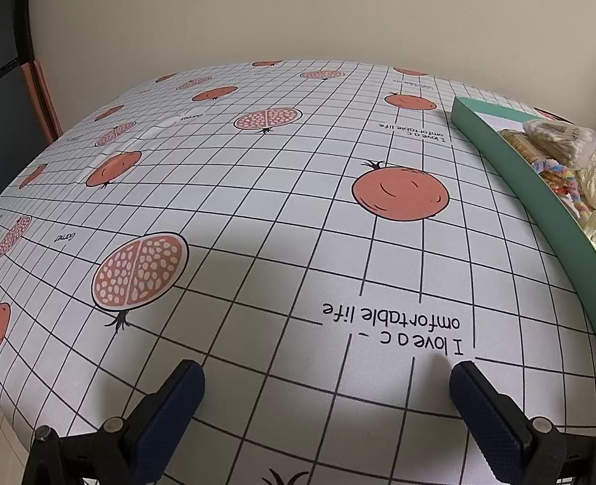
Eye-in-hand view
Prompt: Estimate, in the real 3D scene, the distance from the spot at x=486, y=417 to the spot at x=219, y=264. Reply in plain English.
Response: Close to 0.142 meters.

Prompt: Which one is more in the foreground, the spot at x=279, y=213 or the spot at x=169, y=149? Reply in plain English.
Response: The spot at x=279, y=213, by the look of it.

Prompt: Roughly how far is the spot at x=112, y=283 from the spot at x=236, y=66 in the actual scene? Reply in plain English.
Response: Best guess: 0.579 meters.

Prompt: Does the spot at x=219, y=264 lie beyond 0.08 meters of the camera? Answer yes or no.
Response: yes

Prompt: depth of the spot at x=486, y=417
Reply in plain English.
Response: 0.063 meters or so.

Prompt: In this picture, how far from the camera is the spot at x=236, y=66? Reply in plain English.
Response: About 0.553 meters.

